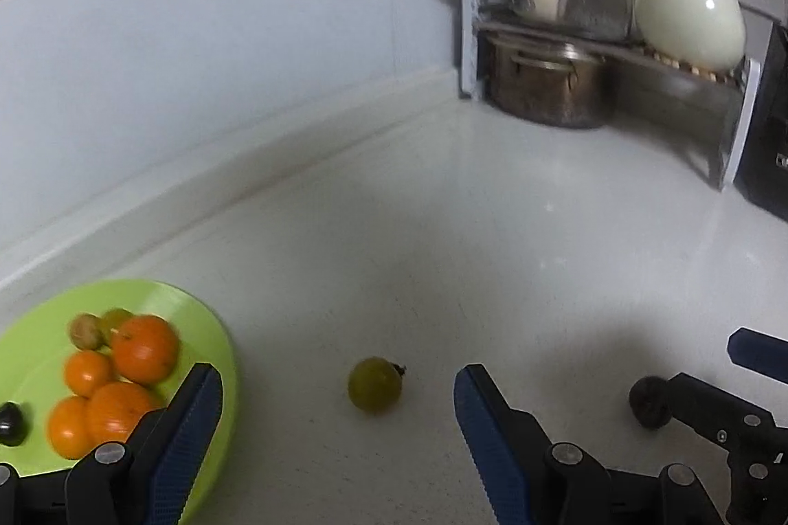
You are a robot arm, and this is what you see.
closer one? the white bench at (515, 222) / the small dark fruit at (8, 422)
small dark fruit
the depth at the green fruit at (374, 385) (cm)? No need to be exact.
20
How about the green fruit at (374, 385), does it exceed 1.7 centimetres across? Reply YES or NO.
YES
